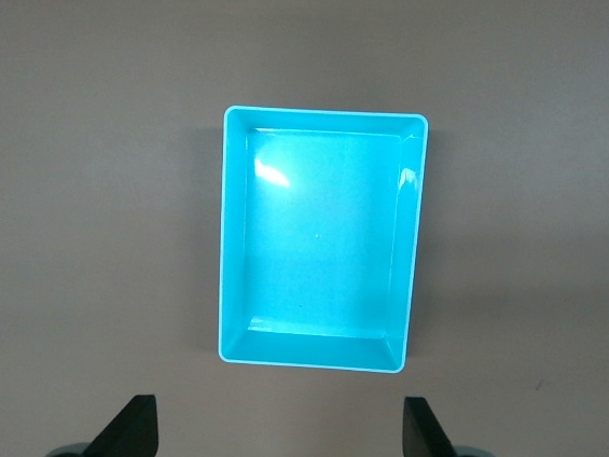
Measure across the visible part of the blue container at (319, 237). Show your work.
Actual span ~ 24.6 cm
Opposite edges: (221, 235), (416, 244)
Span in pixels = sqrt((416 - 221)**2 + (244 - 235)**2) = 195 px
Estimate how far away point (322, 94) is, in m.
0.580
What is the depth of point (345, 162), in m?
0.594
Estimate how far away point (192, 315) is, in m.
0.636
